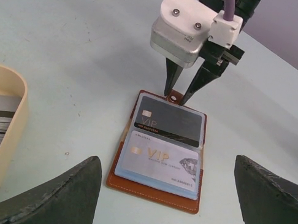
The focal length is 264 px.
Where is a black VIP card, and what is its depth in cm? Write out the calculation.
Location: (170, 122)
Endpoints: (136, 108), (202, 131)
Span in the image = √((202 − 136)² + (131 − 108)²) = 70 px
Physical span ≈ 9.1 cm
Distance from the camera = focal length × physical span / span in the image = 264 × 9.1 / 70 = 34.3 cm
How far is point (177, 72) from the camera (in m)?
0.324
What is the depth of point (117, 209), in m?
0.261
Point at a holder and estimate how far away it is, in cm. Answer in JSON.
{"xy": [154, 192], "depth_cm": 28.2}
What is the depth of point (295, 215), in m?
0.078
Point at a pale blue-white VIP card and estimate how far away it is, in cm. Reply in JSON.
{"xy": [161, 160], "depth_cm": 30.3}
